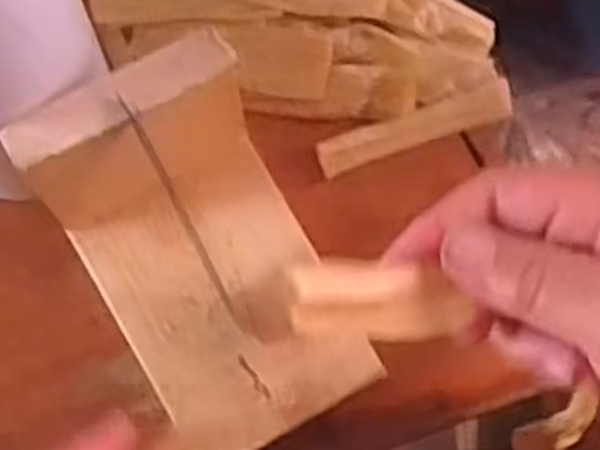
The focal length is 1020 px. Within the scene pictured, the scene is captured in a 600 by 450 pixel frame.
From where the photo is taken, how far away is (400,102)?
399 millimetres

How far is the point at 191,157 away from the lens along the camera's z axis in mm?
377

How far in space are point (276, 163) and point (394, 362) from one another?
0.295 ft

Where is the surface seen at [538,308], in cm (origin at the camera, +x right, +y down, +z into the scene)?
(6.5, 2.3, 27.9)

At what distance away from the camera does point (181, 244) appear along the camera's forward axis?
37.6 centimetres

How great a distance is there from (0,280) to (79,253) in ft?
0.12

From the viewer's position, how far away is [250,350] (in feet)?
1.20

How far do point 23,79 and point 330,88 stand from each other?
12.7cm

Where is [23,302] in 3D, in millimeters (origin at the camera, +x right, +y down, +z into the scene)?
(-106, 30, 386)

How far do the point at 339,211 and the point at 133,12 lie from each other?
0.11 m

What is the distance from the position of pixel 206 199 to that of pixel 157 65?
6.5cm

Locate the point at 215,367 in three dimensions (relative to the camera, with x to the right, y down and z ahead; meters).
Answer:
(-0.030, 0.051, 0.363)

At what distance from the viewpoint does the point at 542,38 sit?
799 mm

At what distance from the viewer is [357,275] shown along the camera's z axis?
288 mm

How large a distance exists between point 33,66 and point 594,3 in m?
0.49

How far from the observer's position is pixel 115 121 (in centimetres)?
32.3

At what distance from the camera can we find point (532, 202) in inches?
11.63

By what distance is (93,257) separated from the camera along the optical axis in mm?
375
